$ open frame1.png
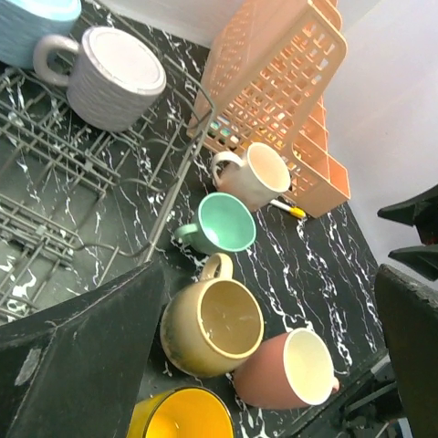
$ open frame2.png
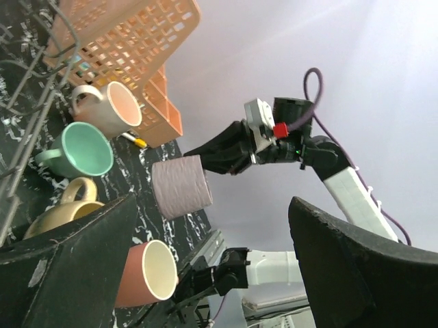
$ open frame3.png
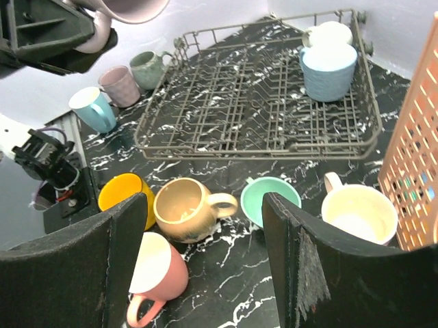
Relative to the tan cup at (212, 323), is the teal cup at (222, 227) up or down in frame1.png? Up
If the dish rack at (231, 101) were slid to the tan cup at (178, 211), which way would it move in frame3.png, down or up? Down
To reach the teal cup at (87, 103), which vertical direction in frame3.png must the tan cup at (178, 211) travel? Up
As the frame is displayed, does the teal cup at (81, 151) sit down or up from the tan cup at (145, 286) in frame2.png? Up
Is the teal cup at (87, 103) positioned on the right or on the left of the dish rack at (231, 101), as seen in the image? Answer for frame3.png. Left
